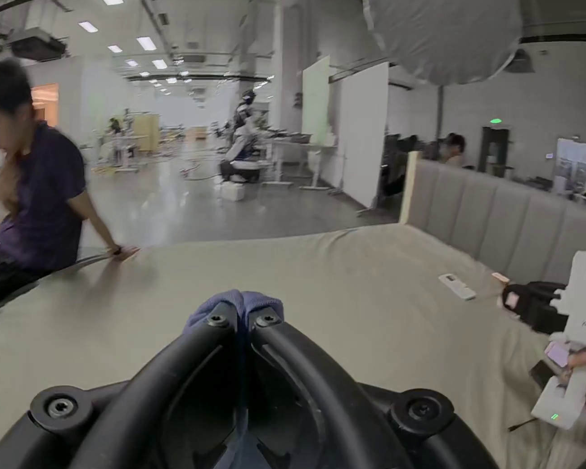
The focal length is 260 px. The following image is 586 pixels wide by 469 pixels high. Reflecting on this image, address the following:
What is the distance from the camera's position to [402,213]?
4.185 feet

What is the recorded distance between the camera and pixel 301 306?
0.74 metres

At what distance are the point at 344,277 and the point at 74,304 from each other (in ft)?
2.88

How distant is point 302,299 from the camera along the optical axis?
0.78 metres

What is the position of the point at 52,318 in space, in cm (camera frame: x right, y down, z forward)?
(-61.4, 26.7, 45.8)

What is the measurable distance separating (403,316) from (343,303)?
0.19 meters

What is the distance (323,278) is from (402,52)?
45.49 inches

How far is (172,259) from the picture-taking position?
2.929 feet

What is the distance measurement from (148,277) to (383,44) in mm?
1484

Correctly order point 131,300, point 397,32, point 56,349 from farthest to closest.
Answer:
point 397,32 → point 131,300 → point 56,349

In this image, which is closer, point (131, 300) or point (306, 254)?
point (131, 300)

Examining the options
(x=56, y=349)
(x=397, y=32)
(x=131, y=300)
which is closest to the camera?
(x=56, y=349)

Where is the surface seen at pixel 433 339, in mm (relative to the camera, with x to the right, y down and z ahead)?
(392, 296, 621)

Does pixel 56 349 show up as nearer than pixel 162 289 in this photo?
Yes

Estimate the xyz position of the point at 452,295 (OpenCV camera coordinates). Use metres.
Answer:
(0.571, 0.233, 0.810)

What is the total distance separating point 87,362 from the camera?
39.6 cm

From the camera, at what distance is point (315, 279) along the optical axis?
0.89 m

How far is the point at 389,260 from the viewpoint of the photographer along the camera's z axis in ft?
3.45

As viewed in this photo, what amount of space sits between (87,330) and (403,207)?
137.9 centimetres

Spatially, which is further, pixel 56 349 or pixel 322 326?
pixel 322 326

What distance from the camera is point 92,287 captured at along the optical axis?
2.070 ft

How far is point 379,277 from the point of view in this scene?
92.3cm

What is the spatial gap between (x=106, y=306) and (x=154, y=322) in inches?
6.42
